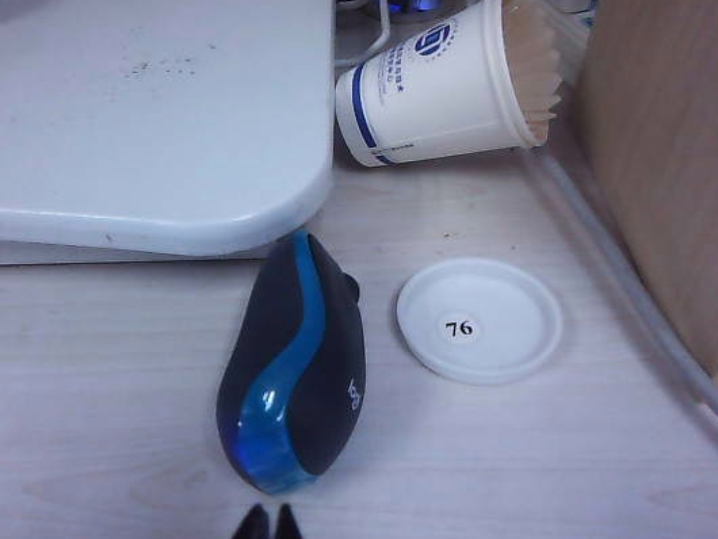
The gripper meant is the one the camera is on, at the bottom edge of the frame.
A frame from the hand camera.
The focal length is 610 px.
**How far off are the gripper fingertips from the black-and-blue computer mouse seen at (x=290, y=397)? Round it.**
~4in

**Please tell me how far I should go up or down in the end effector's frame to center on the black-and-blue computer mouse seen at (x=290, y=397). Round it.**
2in down

